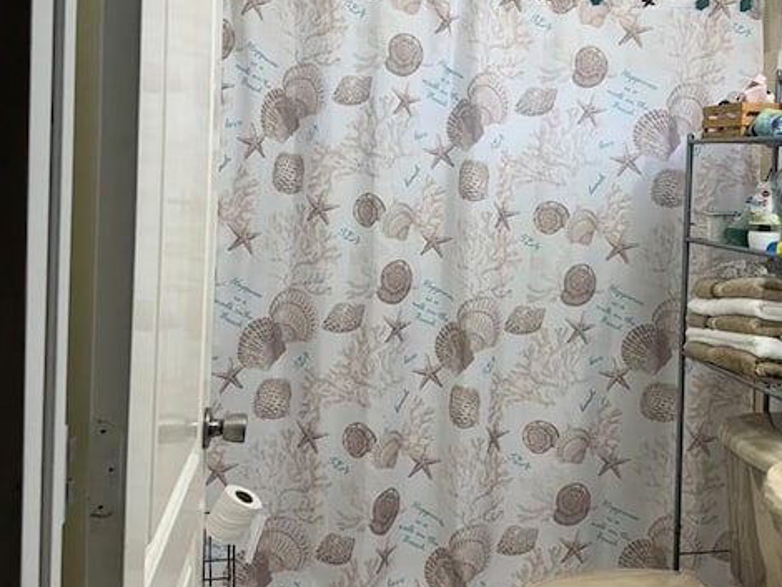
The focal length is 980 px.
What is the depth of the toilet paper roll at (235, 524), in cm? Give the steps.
Endpoints: (249, 489), (221, 549)
Actual size ≈ 11.9 cm
Size in pixels = √((249 − 221)² + (549 − 489)²) = 66 px
Distance = focal length × actual size / size in pixels = 980 × 11.9 / 66 = 176.7 cm
